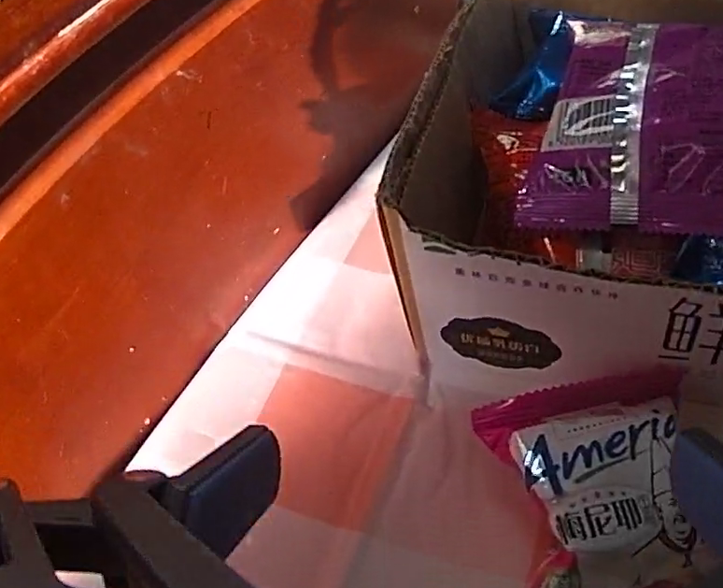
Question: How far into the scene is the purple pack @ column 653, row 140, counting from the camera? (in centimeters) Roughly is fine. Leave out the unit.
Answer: 22

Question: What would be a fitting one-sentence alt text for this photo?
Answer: A gripper reaches toward a snack pack beside an open cardboard box of colourful packets on a checked cloth.

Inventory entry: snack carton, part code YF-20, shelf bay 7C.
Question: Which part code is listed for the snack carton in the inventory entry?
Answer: YF-20

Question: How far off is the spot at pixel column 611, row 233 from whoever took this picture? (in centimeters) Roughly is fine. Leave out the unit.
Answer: 23

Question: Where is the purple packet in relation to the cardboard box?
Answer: The purple packet is in the open cardboard box, on top of other packets.

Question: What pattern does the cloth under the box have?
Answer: Large pale and reddish checks

